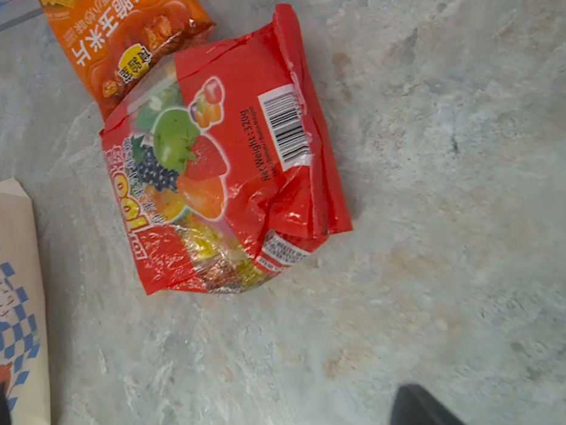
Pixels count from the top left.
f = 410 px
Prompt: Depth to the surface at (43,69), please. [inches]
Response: 14.7 inches

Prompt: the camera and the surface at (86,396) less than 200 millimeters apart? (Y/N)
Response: N

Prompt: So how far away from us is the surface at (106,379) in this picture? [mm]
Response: 359 millimeters

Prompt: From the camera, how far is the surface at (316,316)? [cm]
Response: 28.3 centimeters

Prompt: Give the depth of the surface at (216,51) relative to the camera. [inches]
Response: 9.4 inches

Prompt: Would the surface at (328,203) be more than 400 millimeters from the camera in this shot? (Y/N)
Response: N

